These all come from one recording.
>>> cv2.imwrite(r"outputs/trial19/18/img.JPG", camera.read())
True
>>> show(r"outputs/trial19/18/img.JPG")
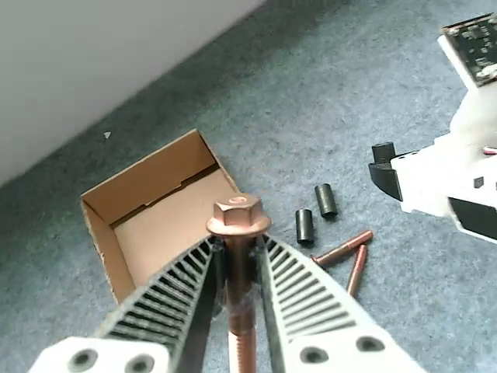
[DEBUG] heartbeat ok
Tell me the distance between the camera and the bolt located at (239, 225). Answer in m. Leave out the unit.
0.123
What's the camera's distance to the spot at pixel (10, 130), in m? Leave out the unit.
0.440
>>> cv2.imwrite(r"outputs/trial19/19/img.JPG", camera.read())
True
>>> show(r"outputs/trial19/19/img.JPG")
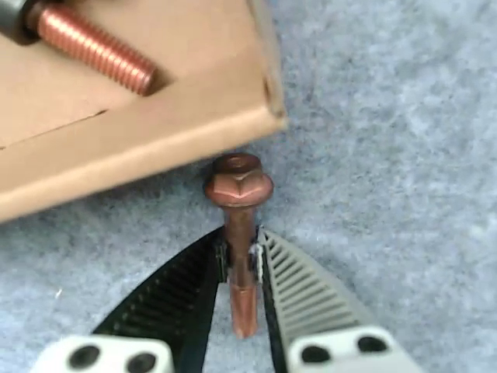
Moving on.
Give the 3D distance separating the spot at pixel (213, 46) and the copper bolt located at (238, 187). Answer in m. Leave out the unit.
0.039
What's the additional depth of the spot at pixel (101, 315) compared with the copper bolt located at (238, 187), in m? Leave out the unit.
0.054
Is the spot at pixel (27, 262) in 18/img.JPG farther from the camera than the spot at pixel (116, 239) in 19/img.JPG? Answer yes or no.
yes
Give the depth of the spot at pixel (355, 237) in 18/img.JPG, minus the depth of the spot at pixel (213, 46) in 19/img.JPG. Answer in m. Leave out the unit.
0.264
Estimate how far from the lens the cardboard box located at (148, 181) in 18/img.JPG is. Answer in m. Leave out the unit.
0.404
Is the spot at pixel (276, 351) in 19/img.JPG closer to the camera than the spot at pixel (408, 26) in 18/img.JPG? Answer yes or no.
yes
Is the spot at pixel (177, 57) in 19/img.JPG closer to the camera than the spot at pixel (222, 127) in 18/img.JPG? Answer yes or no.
yes
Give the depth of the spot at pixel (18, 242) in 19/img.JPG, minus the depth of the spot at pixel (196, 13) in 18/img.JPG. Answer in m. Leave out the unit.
-0.354
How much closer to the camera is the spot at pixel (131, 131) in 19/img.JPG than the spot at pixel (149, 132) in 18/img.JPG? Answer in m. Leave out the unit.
0.407
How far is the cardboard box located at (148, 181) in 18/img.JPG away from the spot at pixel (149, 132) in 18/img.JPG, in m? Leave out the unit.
0.101
